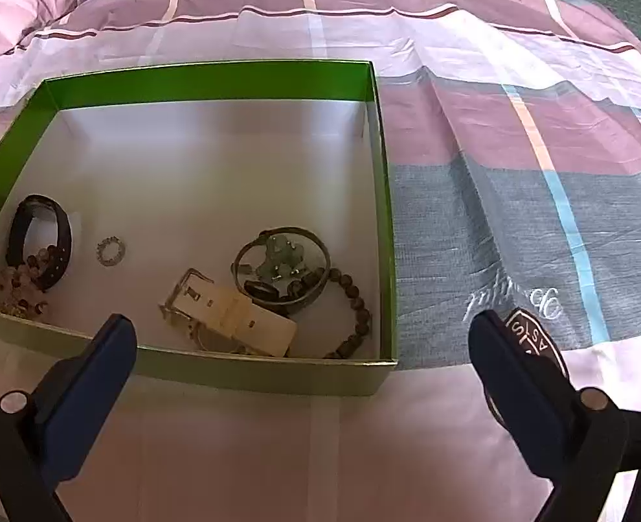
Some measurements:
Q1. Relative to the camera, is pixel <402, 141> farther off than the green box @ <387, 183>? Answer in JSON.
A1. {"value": true}

